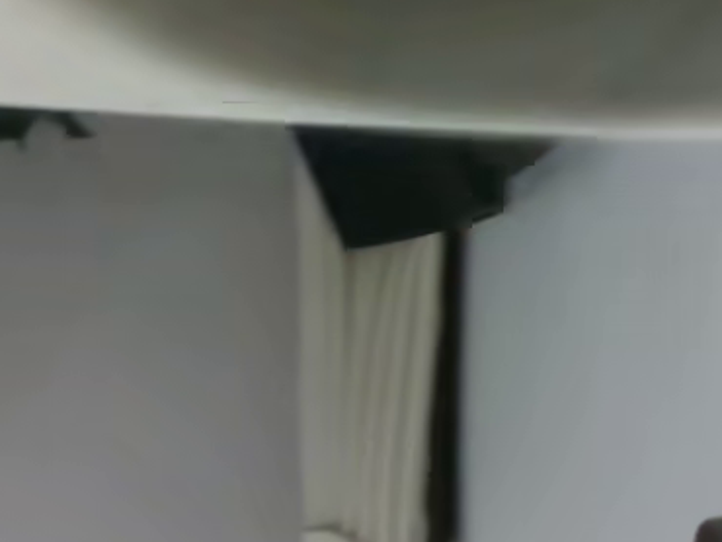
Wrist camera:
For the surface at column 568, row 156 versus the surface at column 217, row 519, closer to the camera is the surface at column 568, row 156.
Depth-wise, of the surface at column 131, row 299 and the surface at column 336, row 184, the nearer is the surface at column 336, row 184.
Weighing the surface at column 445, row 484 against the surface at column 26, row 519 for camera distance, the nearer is the surface at column 445, row 484.
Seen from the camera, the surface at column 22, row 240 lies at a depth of 1.46 m.
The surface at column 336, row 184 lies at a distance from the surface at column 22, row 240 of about 0.45 m.
